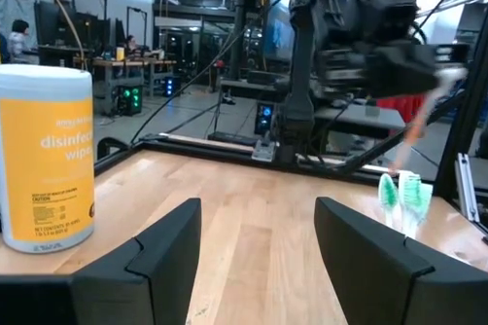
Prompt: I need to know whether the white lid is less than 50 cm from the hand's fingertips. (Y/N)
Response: Y

